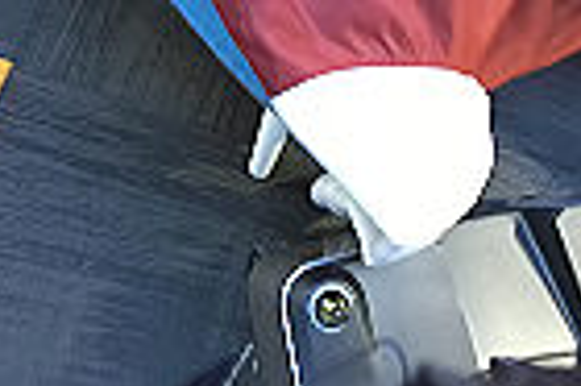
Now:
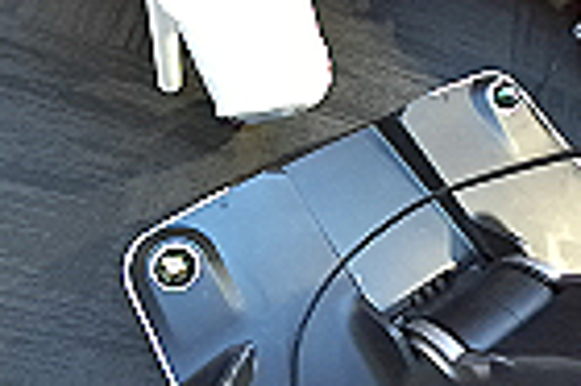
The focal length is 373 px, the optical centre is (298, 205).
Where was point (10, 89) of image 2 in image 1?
[101, 178]
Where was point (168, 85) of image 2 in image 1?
[260, 172]
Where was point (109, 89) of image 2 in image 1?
[199, 174]
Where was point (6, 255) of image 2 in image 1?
[102, 359]
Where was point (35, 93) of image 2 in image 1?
[125, 181]
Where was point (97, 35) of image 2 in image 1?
[186, 114]
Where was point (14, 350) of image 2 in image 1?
out of view
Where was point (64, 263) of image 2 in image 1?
[159, 366]
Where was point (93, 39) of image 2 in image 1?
[182, 119]
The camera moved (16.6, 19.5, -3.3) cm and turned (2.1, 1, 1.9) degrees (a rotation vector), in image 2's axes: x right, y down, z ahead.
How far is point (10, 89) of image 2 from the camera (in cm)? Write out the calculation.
In image 1: (101, 178)
Lens distortion: small
Without the rotation = (101, 178) rotated by (-2.1, -1, -1.9) degrees = (92, 198)
Parallax in y = 198 - 89 = 109 px
Pixels from centre = 198 - 205 = -7 px
Depth = (focal length * move down - pixels from centre * move ahead) / parallax = (373 * 19.5 - (-7) * (-3.3)) / 109 = (7273.5 - 23.1) / 109 = 7250.4 / 109 = 66.5 cm
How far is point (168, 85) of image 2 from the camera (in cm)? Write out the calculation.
In image 1: (260, 172)
Lens distortion: small
Without the rotation = (260, 172) rotated by (-2.1, -1, -1.9) degrees = (253, 187)
Parallax in y = 187 - 85 = 102 px
Pixels from centre = 187 - 205 = -18 px
Depth = (focal length * move down - pixels from centre * move ahead) / parallax = (373 * 19.5 - (-18) * (-3.3)) / 102 = (7273.5 - 59.4) / 102 = 7214.1 / 102 = 70.7 cm
